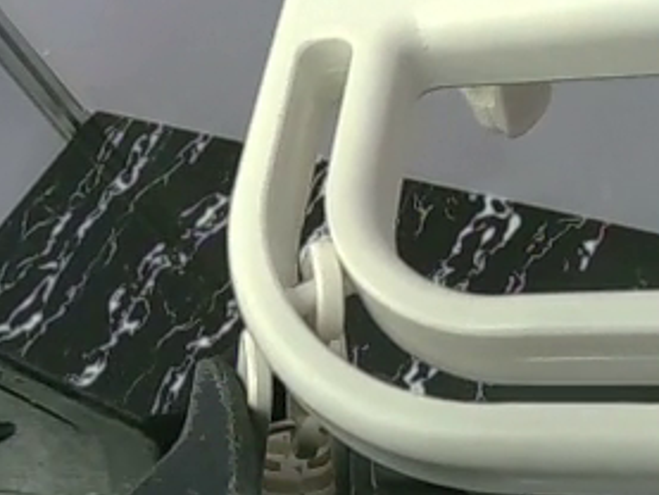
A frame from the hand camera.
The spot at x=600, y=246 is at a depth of 66.6 centimetres.
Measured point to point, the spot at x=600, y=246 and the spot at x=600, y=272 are 2.3 centimetres apart.
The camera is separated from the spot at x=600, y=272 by 65.3 centimetres.
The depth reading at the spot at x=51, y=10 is 87.8 centimetres.
